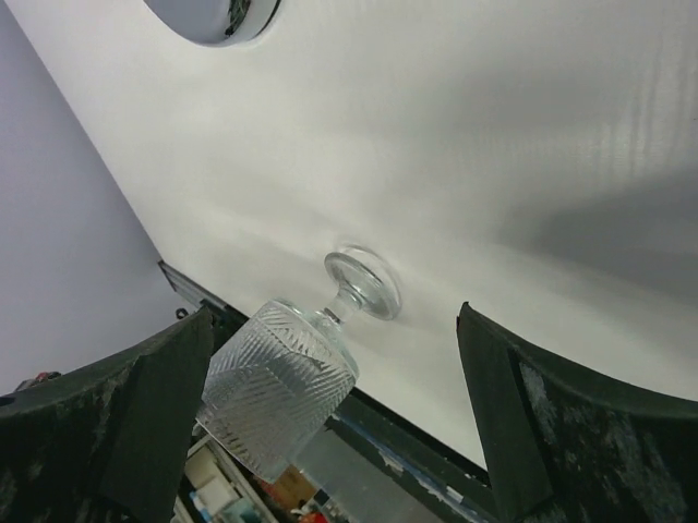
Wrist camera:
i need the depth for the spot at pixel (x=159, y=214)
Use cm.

58.5 centimeters.

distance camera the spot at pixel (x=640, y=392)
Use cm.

7.7 centimeters.

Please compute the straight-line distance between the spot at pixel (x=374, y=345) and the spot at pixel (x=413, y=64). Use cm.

20.5 centimeters.

